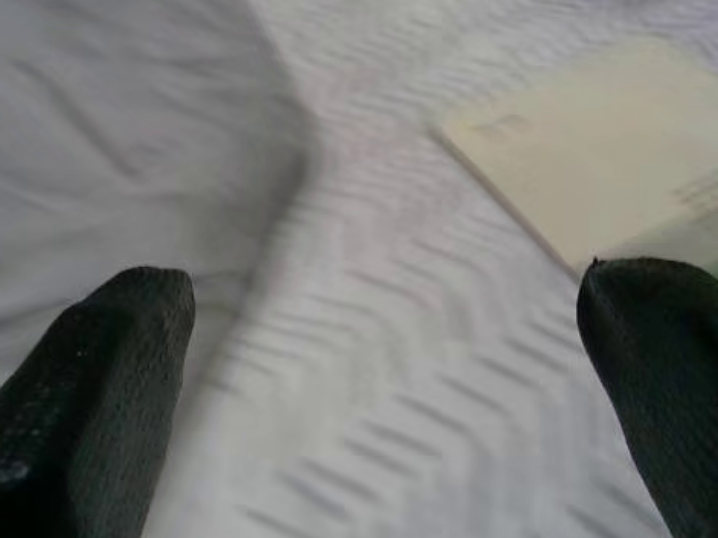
**So how much further back is pixel (621, 11) than the book at pixel (618, 144), then?
A) 40 mm
B) 87 mm**
B) 87 mm

**What's the length of the vector from the book at pixel (618, 144) to pixel (621, 11)?
A) 86 mm
B) 152 mm**
B) 152 mm

**i need the depth for pixel (479, 23)
A) 690 mm
B) 1084 mm
C) 1702 mm
D) 439 mm**
D) 439 mm

**What's the distance between pixel (430, 313) and pixel (87, 326)?
A) 460 mm
B) 320 mm
C) 156 mm
D) 224 mm**
D) 224 mm

**quick check: pixel (86, 252) or pixel (87, 326) closer to cam?
A) pixel (86, 252)
B) pixel (87, 326)**
B) pixel (87, 326)

**From where this photo was taken, how far away is pixel (430, 313)?
A) 858 mm
B) 497 mm
C) 1482 mm
D) 288 mm**
D) 288 mm

**Please determine how far apart pixel (558, 203) and pixel (479, 23) are.
A) 92 mm
B) 181 mm**
B) 181 mm

**What depth does the camera see pixel (558, 203) at?
A) 624 mm
B) 330 mm**
B) 330 mm

